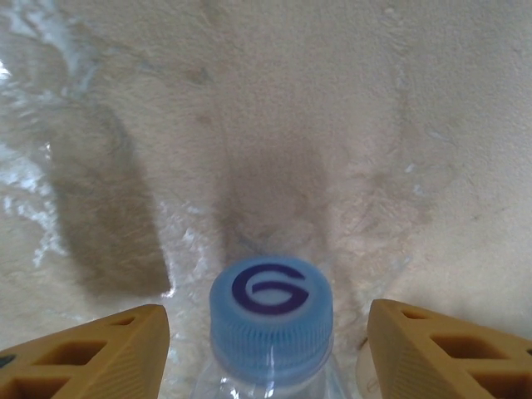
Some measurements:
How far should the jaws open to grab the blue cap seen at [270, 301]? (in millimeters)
29 mm
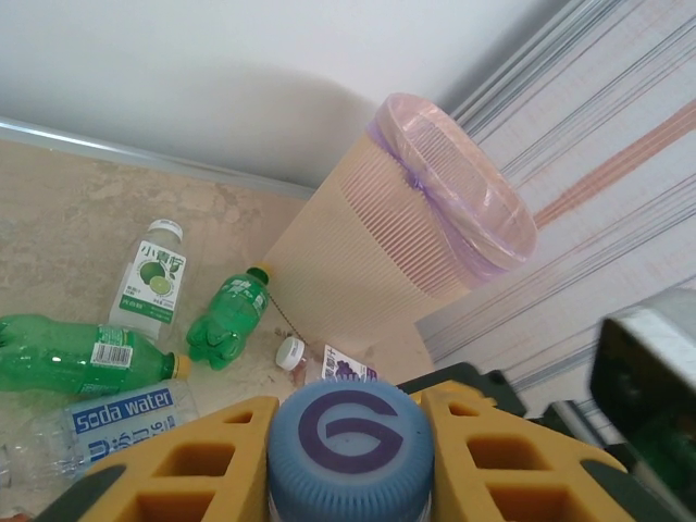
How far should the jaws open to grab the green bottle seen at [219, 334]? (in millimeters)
58 mm
